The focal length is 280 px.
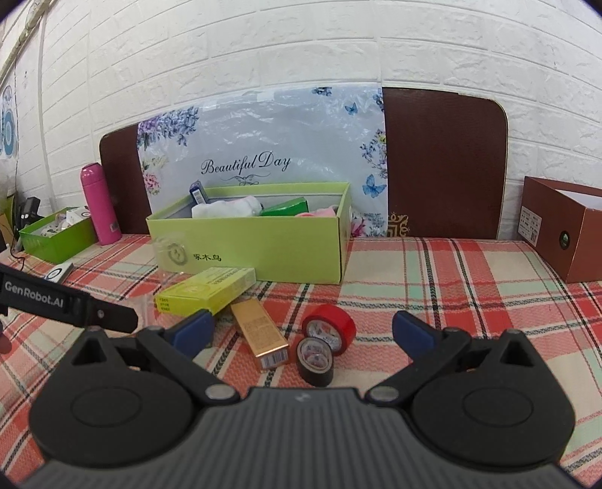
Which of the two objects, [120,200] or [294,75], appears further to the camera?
[120,200]

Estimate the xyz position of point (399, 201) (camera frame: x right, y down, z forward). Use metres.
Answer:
(0.159, -0.072, 0.436)

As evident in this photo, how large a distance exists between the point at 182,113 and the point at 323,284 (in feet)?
1.33

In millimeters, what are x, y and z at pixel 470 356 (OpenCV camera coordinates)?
(54, 36, 73)

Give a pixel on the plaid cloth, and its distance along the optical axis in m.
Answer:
[451,301], 0.287 m

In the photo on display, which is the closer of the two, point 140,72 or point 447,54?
point 447,54

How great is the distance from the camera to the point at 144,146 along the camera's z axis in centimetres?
49.3

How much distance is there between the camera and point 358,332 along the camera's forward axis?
0.27m

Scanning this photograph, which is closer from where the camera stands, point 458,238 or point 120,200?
point 458,238

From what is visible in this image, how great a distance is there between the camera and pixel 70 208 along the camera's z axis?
0.66 meters

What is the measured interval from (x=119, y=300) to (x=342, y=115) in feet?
1.43

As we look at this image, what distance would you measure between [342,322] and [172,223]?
26.3 cm

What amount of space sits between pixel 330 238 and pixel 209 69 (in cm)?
40.0

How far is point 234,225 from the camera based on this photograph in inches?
13.05

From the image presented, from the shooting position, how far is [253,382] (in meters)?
0.22

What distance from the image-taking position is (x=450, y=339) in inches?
3.11

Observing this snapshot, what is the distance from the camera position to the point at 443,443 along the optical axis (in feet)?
0.12

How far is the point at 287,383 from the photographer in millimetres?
218
